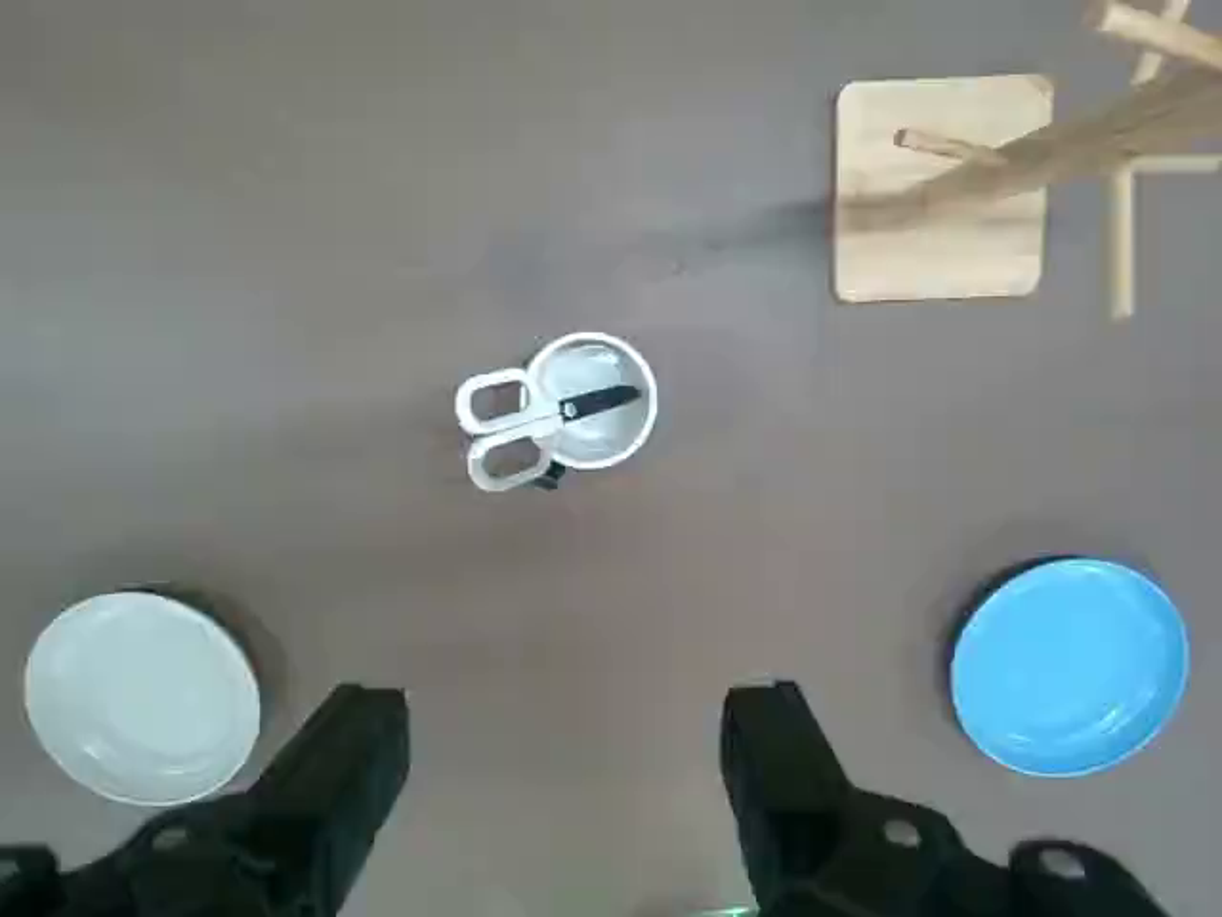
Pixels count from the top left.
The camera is 603 mm above the work surface.
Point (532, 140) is 0 mm above the work surface.
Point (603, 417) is 17 mm above the work surface.
